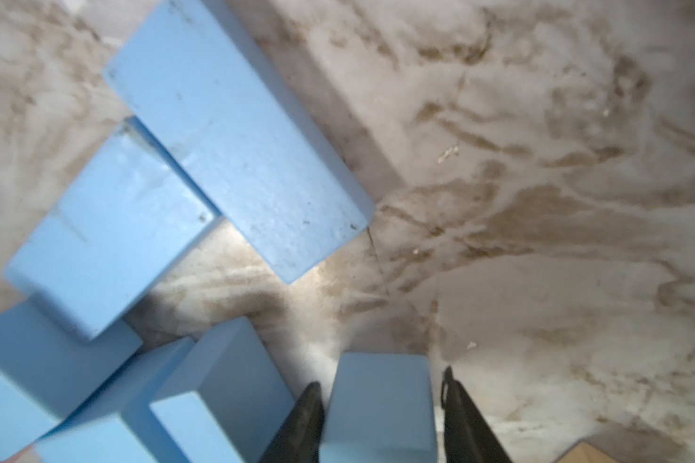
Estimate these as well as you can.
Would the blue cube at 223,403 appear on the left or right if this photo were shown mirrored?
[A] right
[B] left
[A] right
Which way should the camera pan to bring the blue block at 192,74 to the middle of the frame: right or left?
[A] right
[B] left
[B] left
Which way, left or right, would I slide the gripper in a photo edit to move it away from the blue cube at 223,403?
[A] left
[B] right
[B] right
